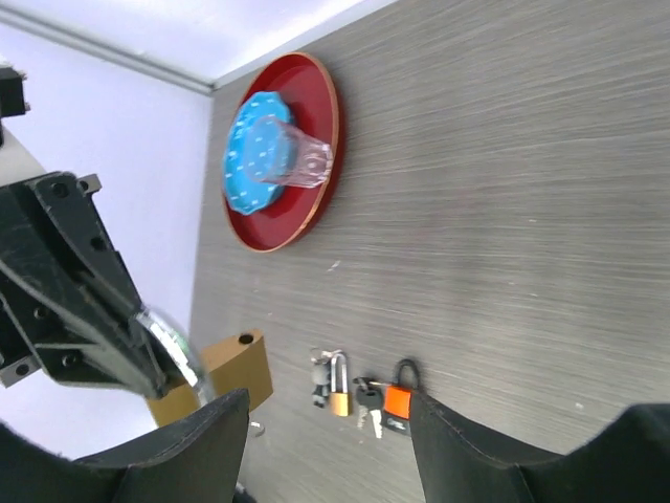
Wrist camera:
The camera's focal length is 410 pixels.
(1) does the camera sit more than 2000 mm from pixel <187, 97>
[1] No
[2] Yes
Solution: [1]
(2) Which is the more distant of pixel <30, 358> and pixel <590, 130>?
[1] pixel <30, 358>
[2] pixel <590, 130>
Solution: [2]
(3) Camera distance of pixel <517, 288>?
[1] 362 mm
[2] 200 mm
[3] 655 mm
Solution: [1]
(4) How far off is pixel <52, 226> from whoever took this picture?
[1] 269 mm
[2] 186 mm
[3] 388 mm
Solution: [2]
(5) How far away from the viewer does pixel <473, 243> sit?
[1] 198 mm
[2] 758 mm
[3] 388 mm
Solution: [3]
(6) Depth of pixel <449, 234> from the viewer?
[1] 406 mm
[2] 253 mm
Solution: [1]
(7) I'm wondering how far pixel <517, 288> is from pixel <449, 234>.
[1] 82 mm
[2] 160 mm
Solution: [1]
